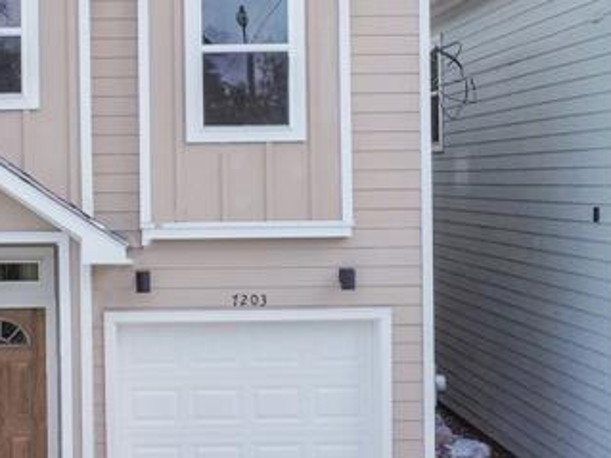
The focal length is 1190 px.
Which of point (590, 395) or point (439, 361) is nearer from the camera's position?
point (590, 395)

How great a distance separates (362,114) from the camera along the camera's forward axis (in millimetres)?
10799

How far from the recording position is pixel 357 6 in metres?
10.7

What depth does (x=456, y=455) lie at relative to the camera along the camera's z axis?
13.7m

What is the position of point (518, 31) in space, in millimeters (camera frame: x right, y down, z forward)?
(2322, -2212, 13763)

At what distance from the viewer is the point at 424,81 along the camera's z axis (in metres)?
10.9

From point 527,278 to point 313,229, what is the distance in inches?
155

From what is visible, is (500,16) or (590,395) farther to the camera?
(500,16)

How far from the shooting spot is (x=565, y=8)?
40.5ft

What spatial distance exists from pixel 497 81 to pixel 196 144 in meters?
5.23

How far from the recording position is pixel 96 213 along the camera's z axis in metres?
10.5

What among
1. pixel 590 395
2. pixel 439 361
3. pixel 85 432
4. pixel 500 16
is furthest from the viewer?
pixel 439 361

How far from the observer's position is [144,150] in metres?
10.4

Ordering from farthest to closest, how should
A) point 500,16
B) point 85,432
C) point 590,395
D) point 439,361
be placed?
point 439,361
point 500,16
point 590,395
point 85,432

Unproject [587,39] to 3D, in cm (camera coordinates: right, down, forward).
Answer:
(262, -181, 1181)

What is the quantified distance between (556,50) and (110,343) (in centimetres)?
553

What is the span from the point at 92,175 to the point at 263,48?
6.18 feet

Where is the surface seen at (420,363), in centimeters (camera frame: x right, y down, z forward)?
(99, 119, 1097)

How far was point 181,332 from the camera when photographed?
10751 mm

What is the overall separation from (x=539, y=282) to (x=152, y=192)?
16.0 feet

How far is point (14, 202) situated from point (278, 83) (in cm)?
258

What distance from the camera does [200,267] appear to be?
1063 centimetres
